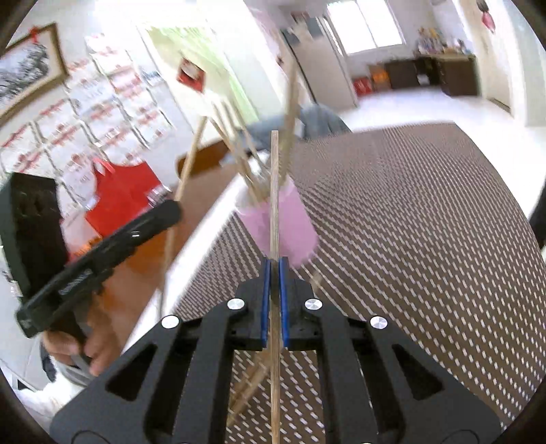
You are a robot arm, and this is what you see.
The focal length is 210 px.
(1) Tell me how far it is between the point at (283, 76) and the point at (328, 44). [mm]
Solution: approximately 1263 mm
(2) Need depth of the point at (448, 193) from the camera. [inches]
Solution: approximately 10.0 in
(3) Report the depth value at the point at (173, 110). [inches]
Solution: approximately 52.0 in
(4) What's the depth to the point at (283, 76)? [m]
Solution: approximately 2.228 m
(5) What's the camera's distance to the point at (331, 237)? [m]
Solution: approximately 0.305 m
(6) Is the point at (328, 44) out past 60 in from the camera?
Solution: yep
